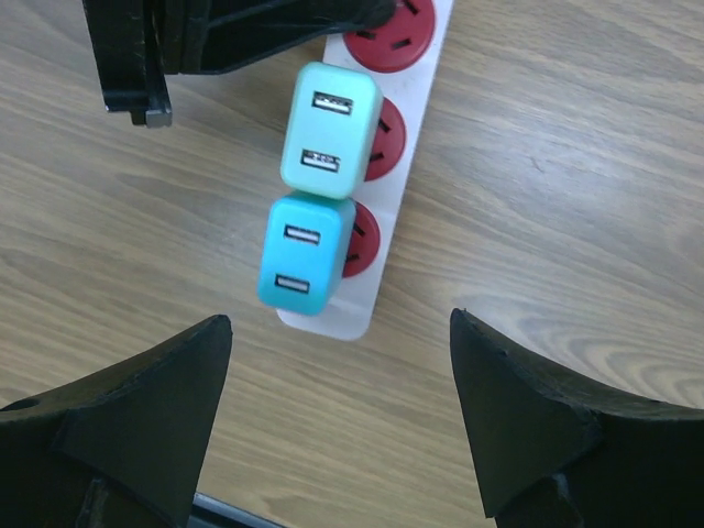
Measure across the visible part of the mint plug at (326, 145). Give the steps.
True span ≈ 4.0 cm
Endpoints: (315, 193), (345, 68)
Apparent span = √((345 - 315)² + (193 - 68)²) = 129 px
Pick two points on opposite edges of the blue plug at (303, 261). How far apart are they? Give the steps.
True span ≈ 4.1 cm
Endpoints: (294, 311), (315, 195)
Apparent span = √((315 - 294)² + (311 - 195)²) = 118 px
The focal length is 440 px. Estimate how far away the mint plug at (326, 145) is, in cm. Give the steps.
Distance = focal length · true span / apparent span = 440 · 4.0 / 129 = 13.6 cm
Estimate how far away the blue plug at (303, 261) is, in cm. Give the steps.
Distance = focal length · true span / apparent span = 440 · 4.1 / 118 = 15.3 cm
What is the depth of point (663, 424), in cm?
4.5
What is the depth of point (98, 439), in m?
0.075
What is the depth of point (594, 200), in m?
0.208
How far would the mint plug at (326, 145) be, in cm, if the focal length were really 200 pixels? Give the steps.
Distance = focal length · true span / apparent span = 200 · 4.0 / 129 = 6.2 cm
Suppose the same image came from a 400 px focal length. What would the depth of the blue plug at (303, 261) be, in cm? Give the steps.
Distance = focal length · true span / apparent span = 400 · 4.1 / 118 = 13.9 cm
